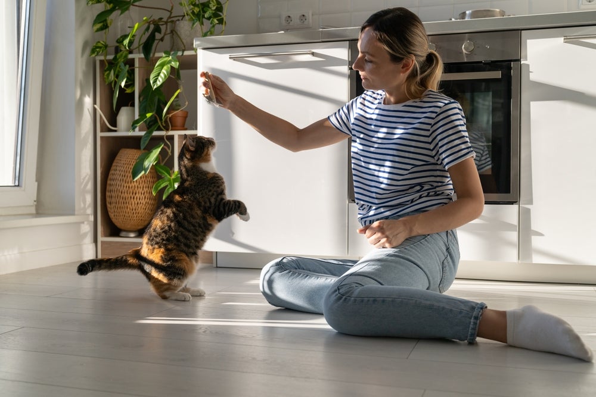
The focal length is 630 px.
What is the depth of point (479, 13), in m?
2.910
